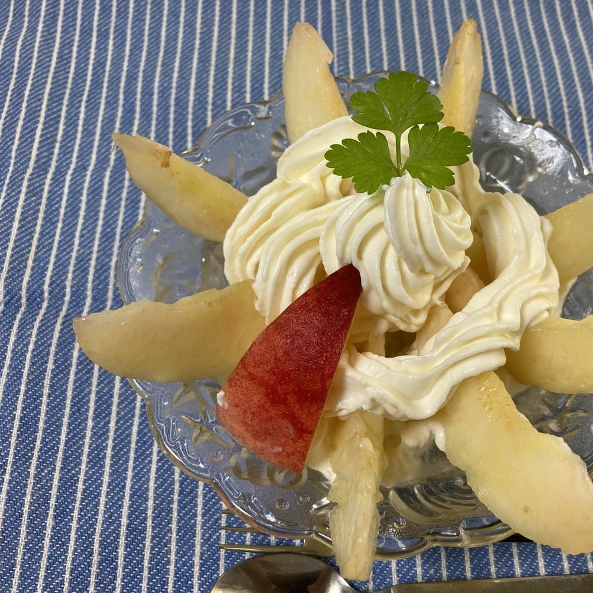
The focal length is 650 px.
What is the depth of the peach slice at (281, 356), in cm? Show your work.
Endpoints: (350, 264), (280, 467)
Actual size ~ 6.0 cm
Size in pixels = sqrt((350 - 280)**2 + (467 - 264)**2) = 215 px
Depth = focal length * actual size / size in pixels = 650 * 6.0 / 215 = 18.1 cm
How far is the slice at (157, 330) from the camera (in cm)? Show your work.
Endpoints: (86, 355), (264, 321)
Actual size ~ 5.5 cm
Size in pixels = sqrt((264 - 86)**2 + (355 - 321)**2) = 181 px
Depth = focal length * actual size / size in pixels = 650 * 5.5 / 181 = 19.8 cm
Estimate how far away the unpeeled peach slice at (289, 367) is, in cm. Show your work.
Endpoints: (348, 264), (278, 467)
Actual size ~ 6.0 cm
Size in pixels = sqrt((348 - 278)**2 + (467 - 264)**2) = 215 px
Depth = focal length * actual size / size in pixels = 650 * 6.0 / 215 = 18.1 cm
